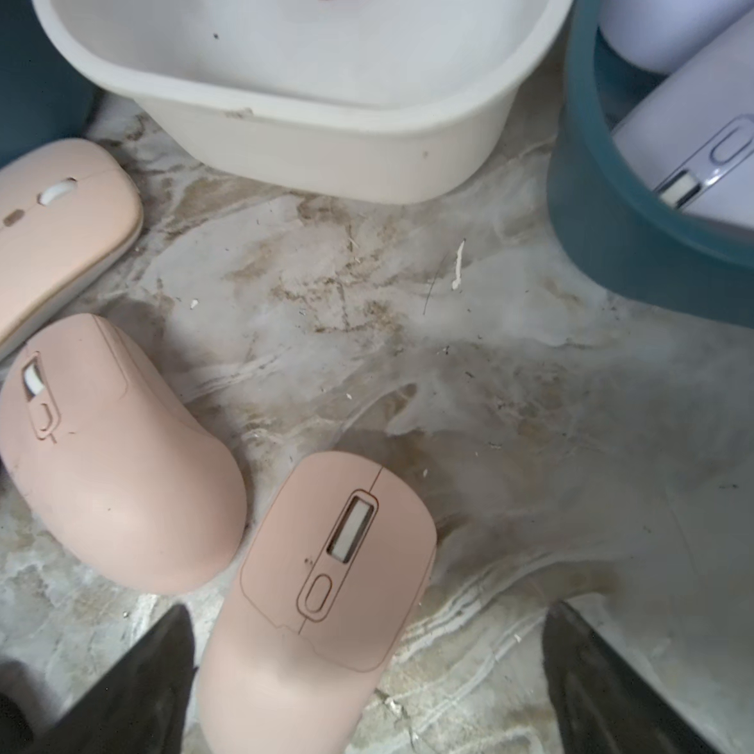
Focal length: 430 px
(1) If this photo were printed as a transparency, would the pale pink oval plastic mouse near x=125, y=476 appear on the right or left when viewed face-up?
1) right
2) left
Solution: 2) left
(2) Someone directly behind the camera, looking where it looks, wants to face the pale pink oval plastic mouse. Should they turn right or left?
1) right
2) left
Solution: 2) left
